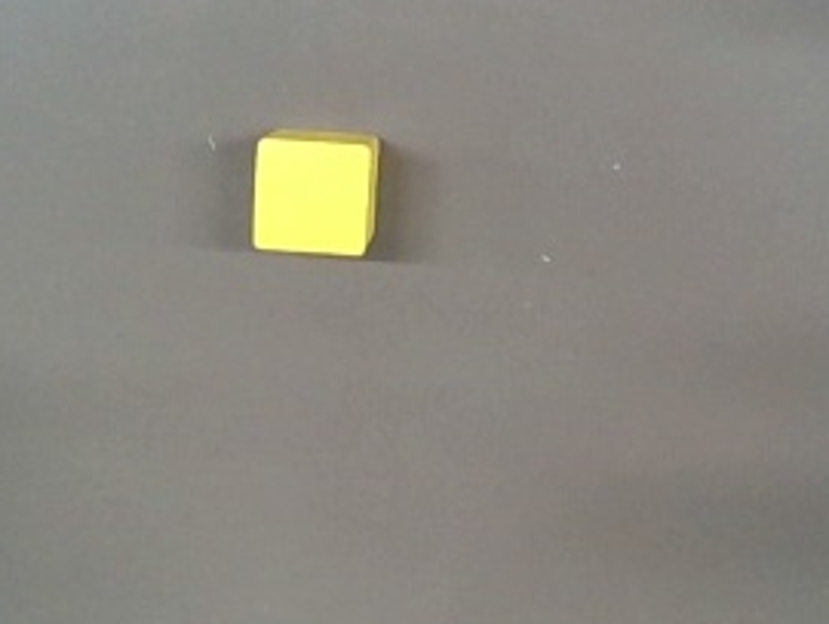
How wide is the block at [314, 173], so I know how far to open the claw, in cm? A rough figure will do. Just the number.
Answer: 5
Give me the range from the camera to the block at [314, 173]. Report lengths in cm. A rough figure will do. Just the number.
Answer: 52
